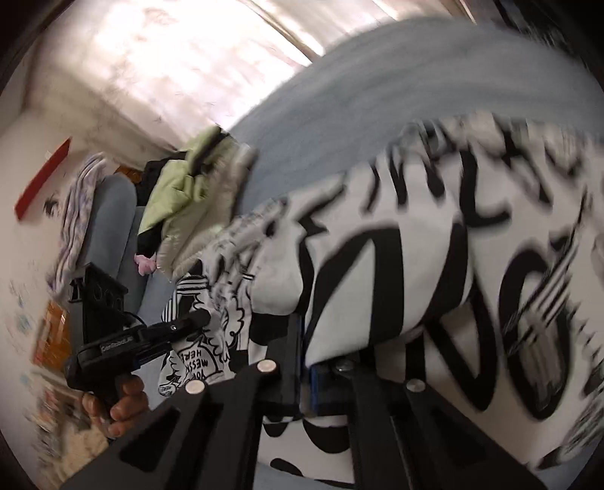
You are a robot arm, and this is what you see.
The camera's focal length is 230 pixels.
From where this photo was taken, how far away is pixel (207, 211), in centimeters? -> 42.6 cm
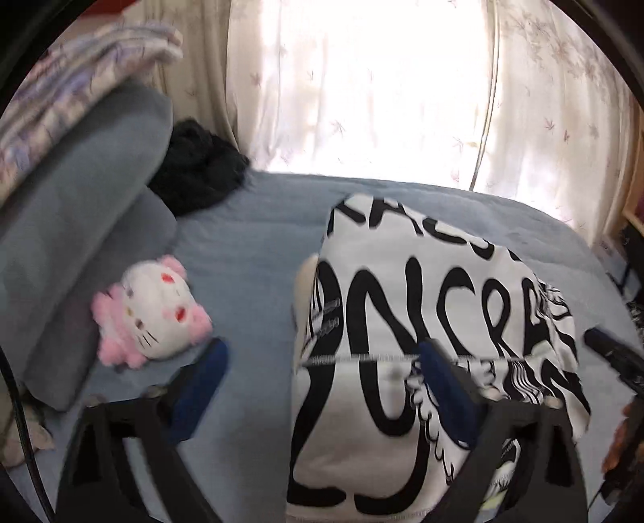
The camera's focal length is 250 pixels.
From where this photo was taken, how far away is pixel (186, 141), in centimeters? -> 68.2 cm
